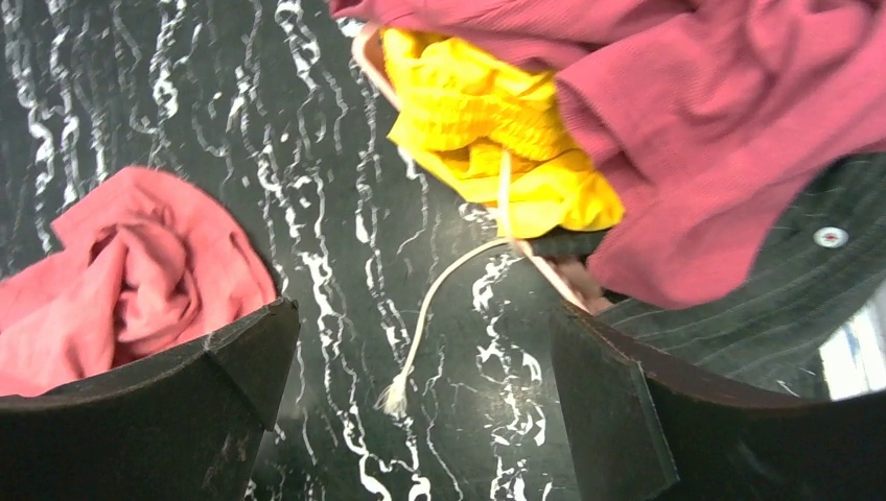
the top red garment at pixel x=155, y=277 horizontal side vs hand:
Left.
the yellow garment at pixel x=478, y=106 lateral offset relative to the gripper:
29mm to the right.
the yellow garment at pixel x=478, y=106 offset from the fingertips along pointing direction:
141mm.
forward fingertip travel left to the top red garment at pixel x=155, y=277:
171mm.
